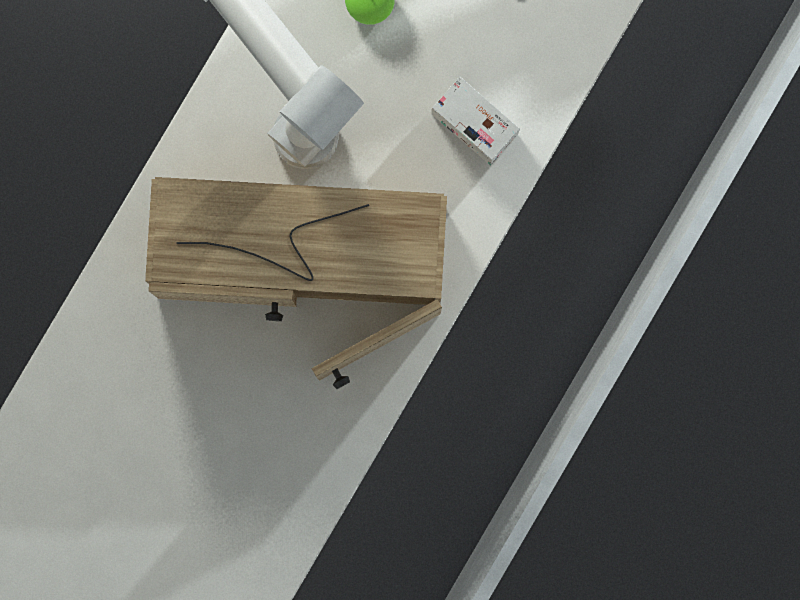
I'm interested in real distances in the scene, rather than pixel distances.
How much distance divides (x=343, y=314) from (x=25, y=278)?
0.943m

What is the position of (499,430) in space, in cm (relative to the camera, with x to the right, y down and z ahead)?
(17.7, 23.2, 547.3)

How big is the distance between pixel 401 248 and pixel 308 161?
0.712ft

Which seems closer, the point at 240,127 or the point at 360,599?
the point at 240,127

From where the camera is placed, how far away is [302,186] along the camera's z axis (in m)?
4.571

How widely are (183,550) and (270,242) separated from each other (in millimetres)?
517

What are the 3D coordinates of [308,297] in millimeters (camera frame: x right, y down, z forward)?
(-141, -4, 4741)

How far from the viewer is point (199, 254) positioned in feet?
14.976

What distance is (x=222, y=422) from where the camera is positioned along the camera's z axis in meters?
4.739

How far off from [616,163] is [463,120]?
34.08 inches

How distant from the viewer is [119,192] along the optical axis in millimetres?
5499

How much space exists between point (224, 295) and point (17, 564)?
55.2 cm

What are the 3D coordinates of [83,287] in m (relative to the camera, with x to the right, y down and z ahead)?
(-0.489, -0.019, 4.752)

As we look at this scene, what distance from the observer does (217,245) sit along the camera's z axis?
4.562 metres

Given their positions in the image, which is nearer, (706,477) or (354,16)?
(354,16)

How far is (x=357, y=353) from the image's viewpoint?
14.948 feet

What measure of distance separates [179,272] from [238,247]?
0.095m

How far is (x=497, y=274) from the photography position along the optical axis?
5.490 metres

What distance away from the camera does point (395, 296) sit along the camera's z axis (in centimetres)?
474.1

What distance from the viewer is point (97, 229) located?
18.029ft
